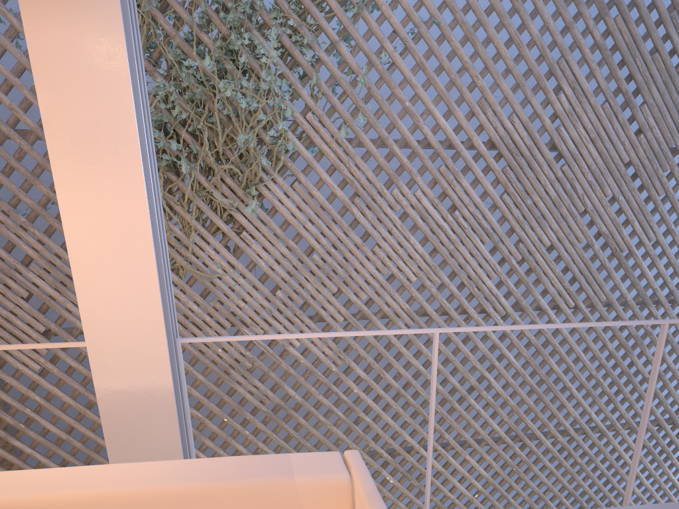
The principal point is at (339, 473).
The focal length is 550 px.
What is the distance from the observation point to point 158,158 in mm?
2265

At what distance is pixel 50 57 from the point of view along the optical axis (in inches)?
33.8

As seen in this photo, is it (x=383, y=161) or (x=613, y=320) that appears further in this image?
(x=613, y=320)

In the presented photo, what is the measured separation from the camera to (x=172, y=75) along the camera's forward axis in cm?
214

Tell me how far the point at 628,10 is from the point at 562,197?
80 centimetres

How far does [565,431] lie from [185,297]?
2361 mm

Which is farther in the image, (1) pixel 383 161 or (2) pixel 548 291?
(2) pixel 548 291

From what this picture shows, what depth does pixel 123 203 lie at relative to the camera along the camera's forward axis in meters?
0.95

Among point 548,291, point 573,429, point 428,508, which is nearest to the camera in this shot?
point 428,508

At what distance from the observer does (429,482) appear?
1367 mm

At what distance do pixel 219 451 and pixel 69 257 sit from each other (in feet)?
6.11

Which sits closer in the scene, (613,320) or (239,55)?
(239,55)

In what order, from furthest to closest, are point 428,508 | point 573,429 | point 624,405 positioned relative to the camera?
point 624,405 > point 573,429 > point 428,508

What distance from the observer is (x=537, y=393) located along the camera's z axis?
3.17 metres

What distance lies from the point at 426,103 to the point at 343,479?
236 cm

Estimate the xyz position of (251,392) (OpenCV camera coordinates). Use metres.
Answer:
(-0.44, -0.41, 2.74)

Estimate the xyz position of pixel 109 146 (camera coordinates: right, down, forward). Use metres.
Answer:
(-0.39, -0.55, 0.92)

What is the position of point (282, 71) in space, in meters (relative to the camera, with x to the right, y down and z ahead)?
(-0.21, -1.51, 2.04)

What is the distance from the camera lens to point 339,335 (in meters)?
1.19

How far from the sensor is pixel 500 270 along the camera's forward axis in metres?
2.82

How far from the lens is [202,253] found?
244 centimetres

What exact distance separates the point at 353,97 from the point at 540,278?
4.22ft

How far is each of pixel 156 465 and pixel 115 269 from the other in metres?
0.40
